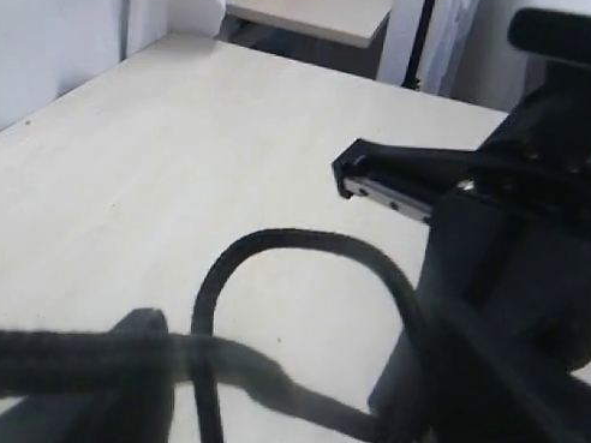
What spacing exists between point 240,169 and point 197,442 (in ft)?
1.127

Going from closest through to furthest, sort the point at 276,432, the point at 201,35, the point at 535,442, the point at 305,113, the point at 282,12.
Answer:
the point at 535,442, the point at 276,432, the point at 305,113, the point at 201,35, the point at 282,12

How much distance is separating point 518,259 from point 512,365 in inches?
3.34

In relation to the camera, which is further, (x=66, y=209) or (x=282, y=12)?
(x=282, y=12)

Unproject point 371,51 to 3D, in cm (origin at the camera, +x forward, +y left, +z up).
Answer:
(128.5, -16.6, 37.1)

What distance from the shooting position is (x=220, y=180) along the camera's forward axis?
2.035 ft

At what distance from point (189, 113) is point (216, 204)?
214 millimetres

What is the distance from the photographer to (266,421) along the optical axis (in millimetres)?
378

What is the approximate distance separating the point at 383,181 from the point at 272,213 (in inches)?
14.35

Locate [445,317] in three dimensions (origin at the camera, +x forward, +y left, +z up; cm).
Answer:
(10.9, -2.7, -1.8)

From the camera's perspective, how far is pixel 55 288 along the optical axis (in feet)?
1.459

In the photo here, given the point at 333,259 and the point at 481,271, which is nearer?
the point at 481,271

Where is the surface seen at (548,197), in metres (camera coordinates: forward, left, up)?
(0.174, -0.074, 0.007)

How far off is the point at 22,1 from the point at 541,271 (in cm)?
61.9

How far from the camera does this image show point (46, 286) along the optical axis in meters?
0.444

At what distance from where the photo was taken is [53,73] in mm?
704

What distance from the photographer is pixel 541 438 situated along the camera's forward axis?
0.073 m

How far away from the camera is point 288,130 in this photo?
2.473ft

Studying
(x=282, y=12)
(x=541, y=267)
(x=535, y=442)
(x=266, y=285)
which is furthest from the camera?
(x=282, y=12)

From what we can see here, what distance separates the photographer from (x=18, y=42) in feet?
2.049

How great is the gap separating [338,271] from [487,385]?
429 mm

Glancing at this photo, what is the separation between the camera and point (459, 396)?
0.343 feet

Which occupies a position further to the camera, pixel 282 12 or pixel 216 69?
pixel 282 12
